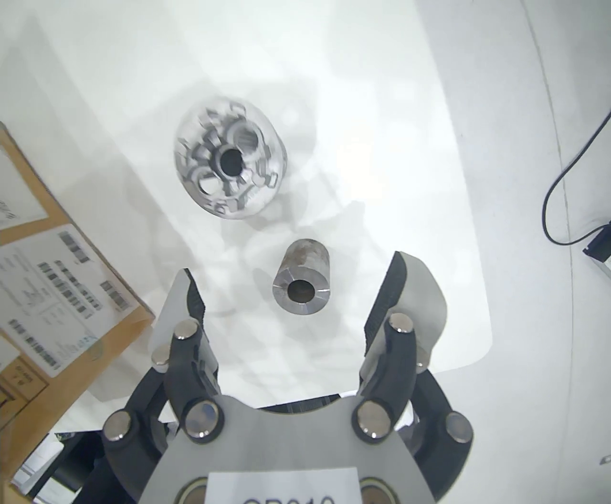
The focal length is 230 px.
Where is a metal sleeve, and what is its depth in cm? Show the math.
Position in the image: (306, 268)
Endpoints: (275, 277), (330, 277)
Size in the image = 330 − 275 = 55 px
True size ≈ 3.5 cm
Depth = focal length × true size ÷ size in the image = 230 × 3.5 ÷ 55 = 14.6 cm
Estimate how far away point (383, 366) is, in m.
0.067
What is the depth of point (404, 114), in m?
0.146
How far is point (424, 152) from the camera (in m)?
0.153
